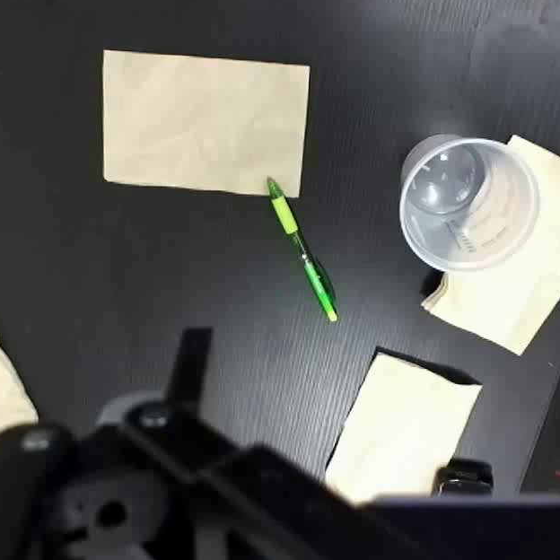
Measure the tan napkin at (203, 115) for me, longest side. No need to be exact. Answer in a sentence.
In the real world, the longest dimension of the tan napkin at (203, 115) is about 167 millimetres.
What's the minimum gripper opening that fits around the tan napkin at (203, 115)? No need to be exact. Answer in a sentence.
The physical width of the tan napkin at (203, 115) comes out to 106 millimetres.
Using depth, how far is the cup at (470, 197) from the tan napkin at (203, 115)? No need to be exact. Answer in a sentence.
From the cup at (470, 197) to the tan napkin at (203, 115) it is 235 millimetres.
